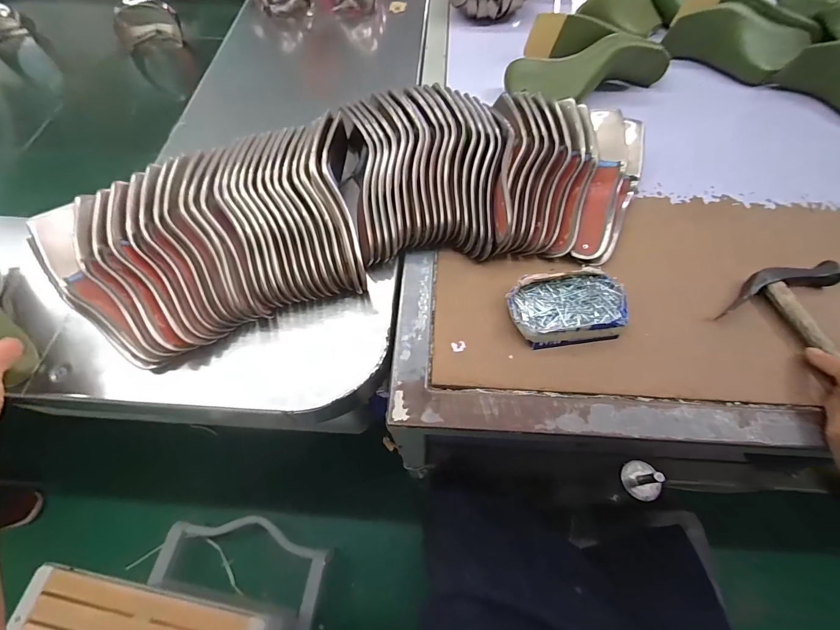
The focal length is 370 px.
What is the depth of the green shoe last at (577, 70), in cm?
60.2
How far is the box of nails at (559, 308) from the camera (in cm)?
43.5
